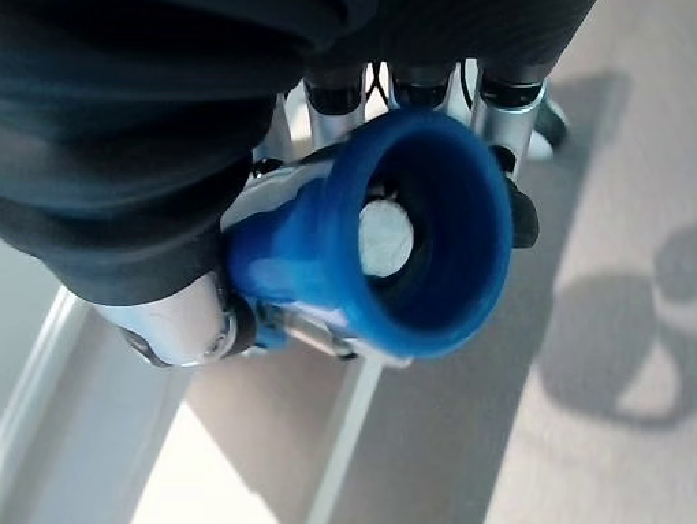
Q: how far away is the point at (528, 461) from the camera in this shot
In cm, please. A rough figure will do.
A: 54cm from the camera.
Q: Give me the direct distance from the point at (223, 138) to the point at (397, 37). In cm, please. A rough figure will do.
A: Close to 4cm.
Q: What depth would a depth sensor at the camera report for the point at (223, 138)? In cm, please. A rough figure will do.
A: Looks like 7cm.
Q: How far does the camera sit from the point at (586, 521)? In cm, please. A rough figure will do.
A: Approximately 47cm.
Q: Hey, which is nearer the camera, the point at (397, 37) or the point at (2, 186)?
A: Closer: the point at (2, 186)
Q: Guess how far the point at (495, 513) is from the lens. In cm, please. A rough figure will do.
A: Roughly 55cm from the viewpoint.
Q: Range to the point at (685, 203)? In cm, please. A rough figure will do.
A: The point at (685, 203) sits about 50cm away.
